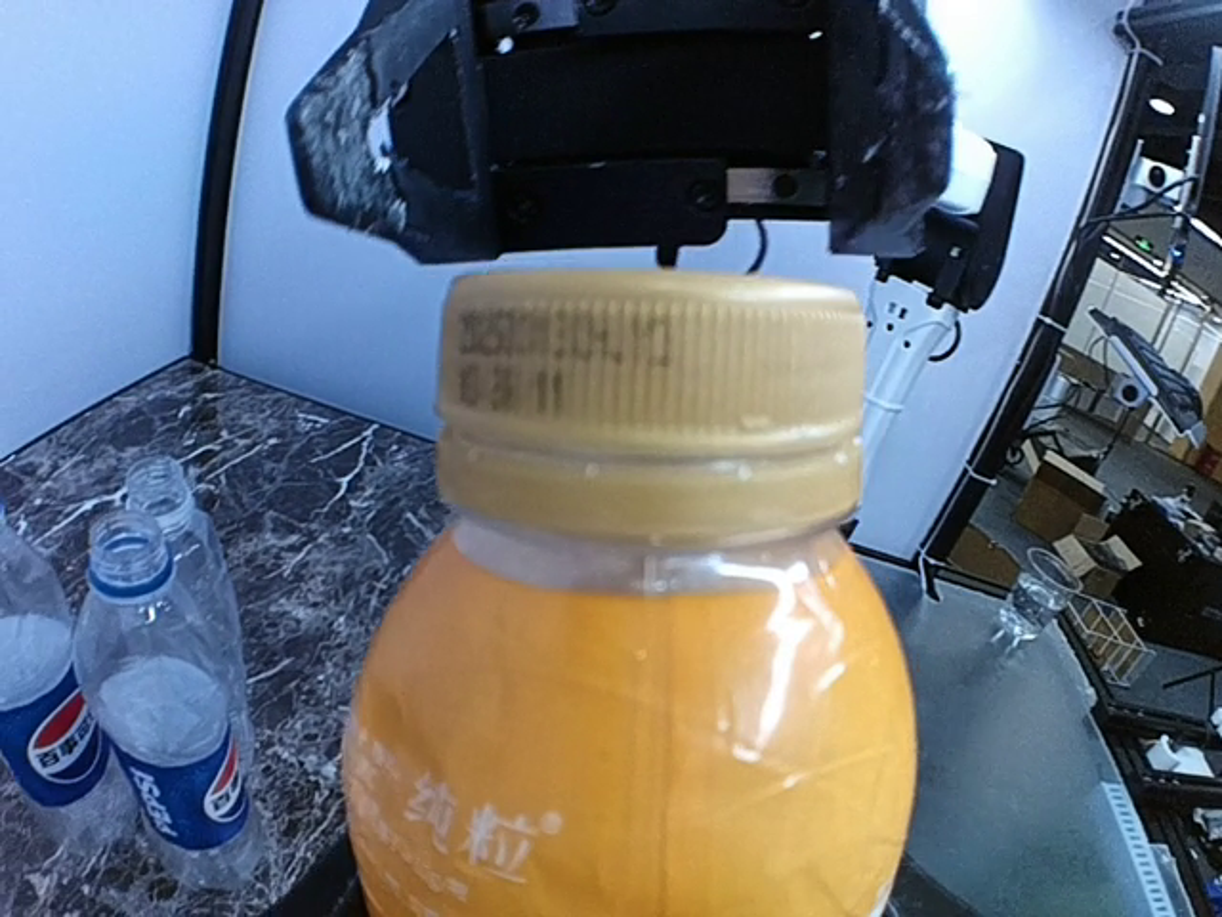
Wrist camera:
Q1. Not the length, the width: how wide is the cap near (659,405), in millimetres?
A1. About 23 mm

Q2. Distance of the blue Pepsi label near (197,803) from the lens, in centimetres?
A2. About 21.1 cm

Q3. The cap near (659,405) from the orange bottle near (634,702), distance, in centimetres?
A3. About 2.5 cm

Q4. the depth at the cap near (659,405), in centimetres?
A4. About 5.3 cm

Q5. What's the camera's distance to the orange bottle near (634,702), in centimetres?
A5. About 5.4 cm

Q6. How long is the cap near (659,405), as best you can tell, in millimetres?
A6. About 43 mm

